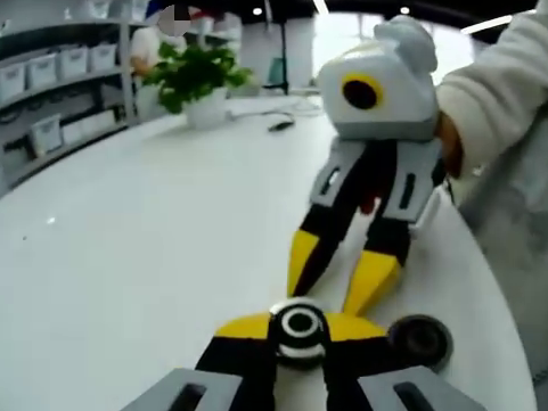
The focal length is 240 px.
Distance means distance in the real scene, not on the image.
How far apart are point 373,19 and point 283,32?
342.3 centimetres

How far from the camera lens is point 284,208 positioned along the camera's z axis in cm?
26.3

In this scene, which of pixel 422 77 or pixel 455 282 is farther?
pixel 455 282

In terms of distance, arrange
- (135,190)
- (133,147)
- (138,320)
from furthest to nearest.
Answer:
(133,147)
(135,190)
(138,320)

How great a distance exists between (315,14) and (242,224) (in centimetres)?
541.7

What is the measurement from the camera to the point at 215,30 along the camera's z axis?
314.7 centimetres

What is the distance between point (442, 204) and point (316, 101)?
1159mm

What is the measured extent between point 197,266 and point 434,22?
5.82 metres

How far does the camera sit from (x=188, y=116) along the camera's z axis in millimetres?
729

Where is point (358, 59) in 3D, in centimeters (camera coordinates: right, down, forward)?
(4.7, -8.4, 11.5)

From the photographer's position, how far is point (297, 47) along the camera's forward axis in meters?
4.22

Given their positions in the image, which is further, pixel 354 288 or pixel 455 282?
pixel 455 282

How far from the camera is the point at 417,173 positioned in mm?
129

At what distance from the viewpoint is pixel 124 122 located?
1971 millimetres

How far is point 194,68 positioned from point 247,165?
44.9cm

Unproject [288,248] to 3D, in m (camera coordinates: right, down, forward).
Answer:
(0.012, 0.037, 0.204)

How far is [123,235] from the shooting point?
23.2 centimetres

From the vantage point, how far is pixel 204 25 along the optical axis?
2.65m

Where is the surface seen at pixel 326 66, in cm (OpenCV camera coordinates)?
(3.2, -8.8, 13.2)

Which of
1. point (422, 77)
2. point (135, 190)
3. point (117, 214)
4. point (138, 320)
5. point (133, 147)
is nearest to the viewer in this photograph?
point (422, 77)

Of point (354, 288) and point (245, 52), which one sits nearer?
point (354, 288)

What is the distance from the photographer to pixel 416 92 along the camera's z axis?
112 millimetres

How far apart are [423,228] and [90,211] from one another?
398 mm
